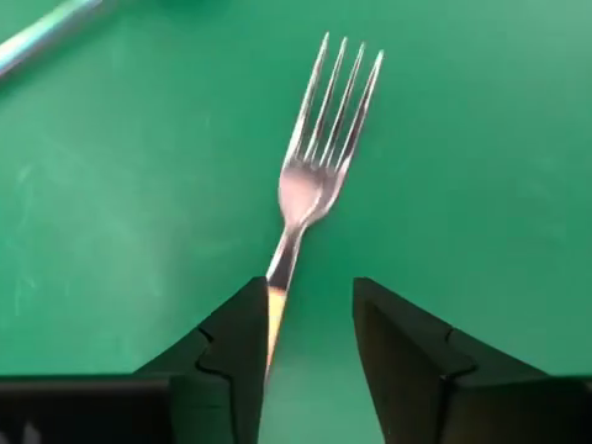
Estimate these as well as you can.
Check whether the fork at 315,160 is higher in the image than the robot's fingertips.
Yes.
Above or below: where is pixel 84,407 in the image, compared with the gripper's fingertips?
In the image, pixel 84,407 is below the gripper's fingertips.
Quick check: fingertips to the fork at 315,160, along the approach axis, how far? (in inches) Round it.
The fork at 315,160 is 2 inches ahead.
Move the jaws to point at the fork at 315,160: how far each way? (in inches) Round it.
0 inches right and 1 inch up to line up with the fork at 315,160.
